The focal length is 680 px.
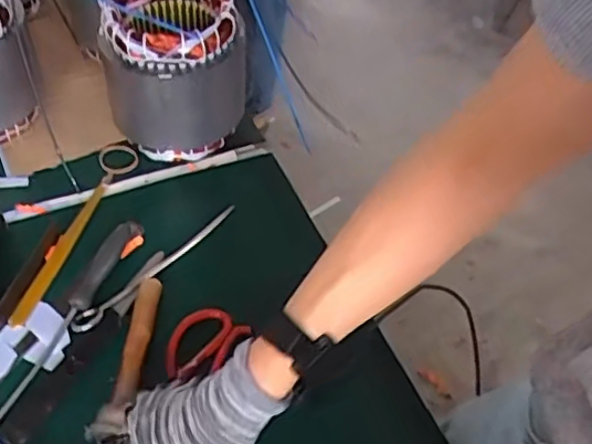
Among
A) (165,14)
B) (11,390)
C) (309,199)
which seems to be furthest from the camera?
(309,199)

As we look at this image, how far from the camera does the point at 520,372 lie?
4.685ft

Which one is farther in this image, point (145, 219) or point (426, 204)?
point (145, 219)

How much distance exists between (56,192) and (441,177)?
45.6cm

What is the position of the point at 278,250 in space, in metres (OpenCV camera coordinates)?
(-0.019, 0.030, 0.712)

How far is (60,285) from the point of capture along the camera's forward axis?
2.135 ft

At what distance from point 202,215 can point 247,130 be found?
0.126 metres

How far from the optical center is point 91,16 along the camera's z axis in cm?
90.6

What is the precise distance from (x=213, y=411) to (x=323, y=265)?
126mm

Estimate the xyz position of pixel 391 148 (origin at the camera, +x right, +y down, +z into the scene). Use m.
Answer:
(0.278, -0.217, 2.090)

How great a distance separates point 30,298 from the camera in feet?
2.102

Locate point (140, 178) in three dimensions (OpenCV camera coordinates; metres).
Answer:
(-0.179, -0.050, 0.764)

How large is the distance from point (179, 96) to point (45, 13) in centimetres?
27.0

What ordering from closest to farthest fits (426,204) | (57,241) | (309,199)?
(426,204) < (57,241) < (309,199)

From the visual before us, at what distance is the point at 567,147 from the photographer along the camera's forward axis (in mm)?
421

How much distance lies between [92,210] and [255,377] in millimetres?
356

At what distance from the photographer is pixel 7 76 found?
0.713m

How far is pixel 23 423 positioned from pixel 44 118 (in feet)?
1.281

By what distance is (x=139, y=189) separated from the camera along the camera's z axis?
757 millimetres

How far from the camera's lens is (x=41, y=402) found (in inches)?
22.62

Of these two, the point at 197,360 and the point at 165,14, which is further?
the point at 165,14

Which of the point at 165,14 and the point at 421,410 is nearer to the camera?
the point at 421,410

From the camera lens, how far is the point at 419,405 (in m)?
0.588
